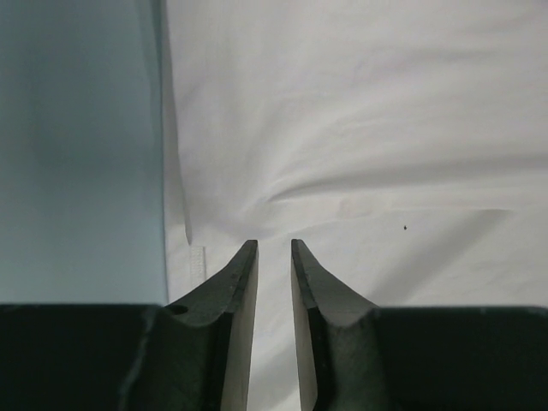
- depth of the point at [261, 233]
I need it in cm.
- around 20.5 cm
- Which is the closer of the two, the point at [213, 306] or the point at [183, 197]?
- the point at [213, 306]
- What's the camera's distance to the point at [163, 249]? I need it in cm.
- around 19.3 cm
- What's the camera depth reading for the point at [363, 101]? I need it in cm.
- around 19.1 cm
- Please report the distance between the lens and the point at [338, 113]. I need it in cm.
- around 18.9 cm
- How far from the camera would you say the point at [253, 221] is? I need it in cm.
- around 20.1 cm
- how far the point at [261, 233] from the point at [213, 306]
I need it in cm.
- around 12.9 cm
